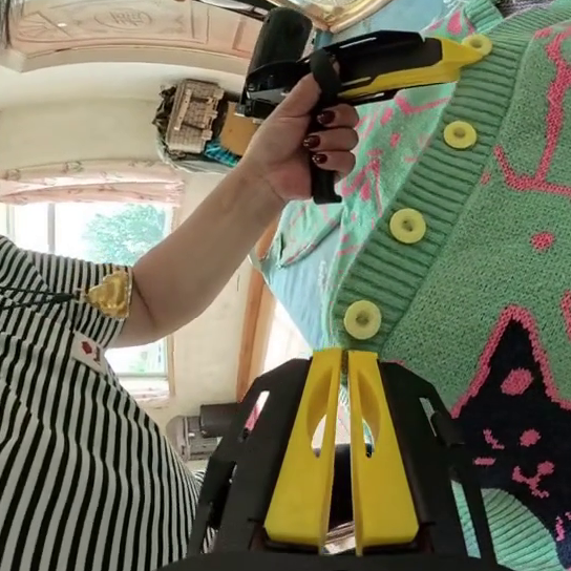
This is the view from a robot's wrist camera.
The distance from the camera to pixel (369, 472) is 0.06 m.
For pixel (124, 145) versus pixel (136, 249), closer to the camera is pixel (124, 145).
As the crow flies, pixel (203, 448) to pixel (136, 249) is 2.65 m.
